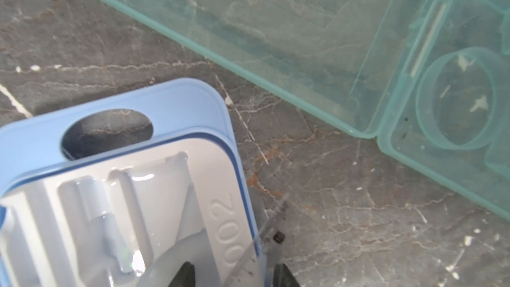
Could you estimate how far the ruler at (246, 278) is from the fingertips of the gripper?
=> 1.3 cm
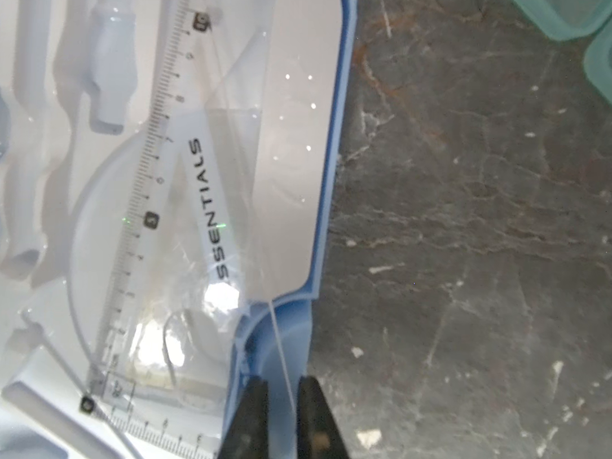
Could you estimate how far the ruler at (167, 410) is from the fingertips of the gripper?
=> 3.4 cm
